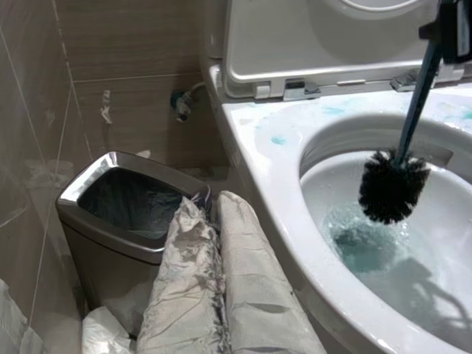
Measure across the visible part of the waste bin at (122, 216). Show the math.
Actual span ≈ 27.6 cm
Endpoints: (84, 290), (152, 160)
Span in the image = √((152 - 84)² + (290 - 160)²) = 147 px
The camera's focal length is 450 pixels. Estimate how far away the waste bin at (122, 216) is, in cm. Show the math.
Distance = focal length × actual span / span in the image = 450 × 27.6 / 147 = 84.5 cm
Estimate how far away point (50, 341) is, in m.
0.71
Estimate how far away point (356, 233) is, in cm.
74.4
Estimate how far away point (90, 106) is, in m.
1.08
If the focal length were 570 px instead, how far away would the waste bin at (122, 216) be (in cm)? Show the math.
Distance = focal length × actual span / span in the image = 570 × 27.6 / 147 = 107.0 cm
